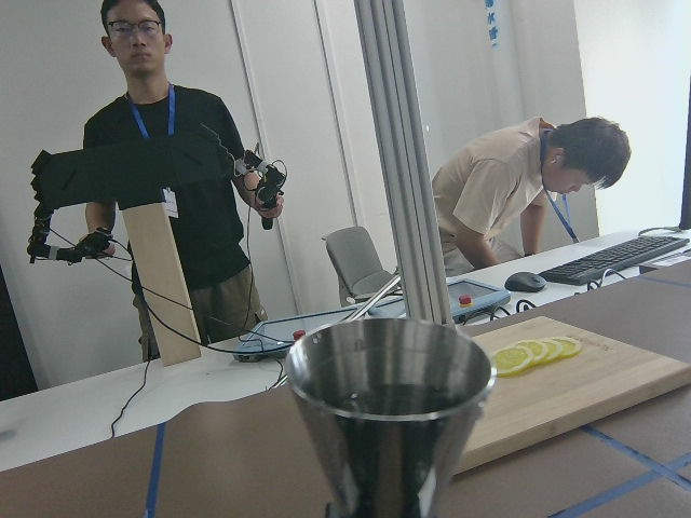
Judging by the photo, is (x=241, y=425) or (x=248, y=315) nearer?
(x=241, y=425)

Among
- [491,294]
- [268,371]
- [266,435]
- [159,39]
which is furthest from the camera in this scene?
[159,39]

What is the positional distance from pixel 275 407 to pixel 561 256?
1.16m

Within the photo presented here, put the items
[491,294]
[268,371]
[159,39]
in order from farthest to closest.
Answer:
[159,39] > [491,294] > [268,371]

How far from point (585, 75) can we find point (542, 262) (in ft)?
4.10

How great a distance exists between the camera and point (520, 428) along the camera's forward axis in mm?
453

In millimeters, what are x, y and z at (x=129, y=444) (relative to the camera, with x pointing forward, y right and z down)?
(623, -269, 226)

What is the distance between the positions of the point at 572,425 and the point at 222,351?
2.755ft

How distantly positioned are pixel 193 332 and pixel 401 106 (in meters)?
0.81

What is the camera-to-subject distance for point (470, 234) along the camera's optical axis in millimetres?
1564

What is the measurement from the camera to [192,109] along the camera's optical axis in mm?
1598

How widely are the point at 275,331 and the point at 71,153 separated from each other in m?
0.62

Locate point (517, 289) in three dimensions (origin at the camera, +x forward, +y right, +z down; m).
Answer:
(1.256, 0.429, 0.070)

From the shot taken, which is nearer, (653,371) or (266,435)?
(653,371)

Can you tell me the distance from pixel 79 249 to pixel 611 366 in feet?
4.39

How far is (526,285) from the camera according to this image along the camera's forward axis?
1240 millimetres

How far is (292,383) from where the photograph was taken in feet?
0.67

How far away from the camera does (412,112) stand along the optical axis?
685 millimetres

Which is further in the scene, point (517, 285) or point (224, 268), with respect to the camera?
point (224, 268)

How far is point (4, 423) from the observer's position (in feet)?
3.53

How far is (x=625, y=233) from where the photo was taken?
160.8 cm

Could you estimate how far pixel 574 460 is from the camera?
1.387ft

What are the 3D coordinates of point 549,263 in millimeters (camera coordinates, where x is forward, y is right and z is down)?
(1461, 590, 6)
